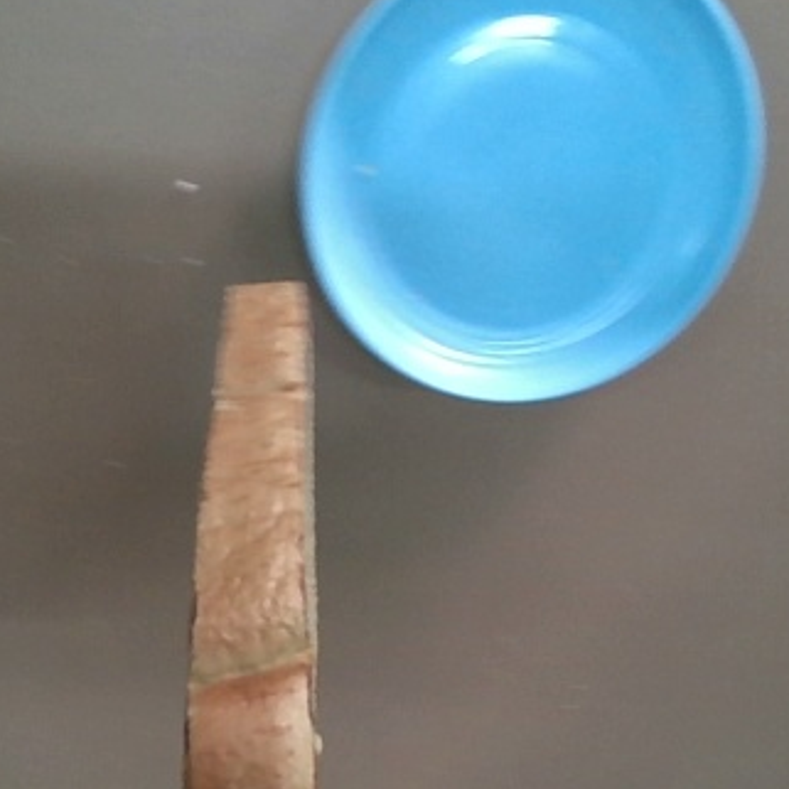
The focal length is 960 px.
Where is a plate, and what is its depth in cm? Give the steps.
Position in the image: (532, 156)
Edge pixels: (301, 164), (763, 164)
Size in the image = 763 - 301 = 462 px
Real size ≈ 20.1 cm
Distance = focal length · real size / size in the image = 960 · 20.1 / 462 = 41.8 cm
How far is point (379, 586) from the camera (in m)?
0.537
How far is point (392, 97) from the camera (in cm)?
40.6
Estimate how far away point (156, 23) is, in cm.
39.3
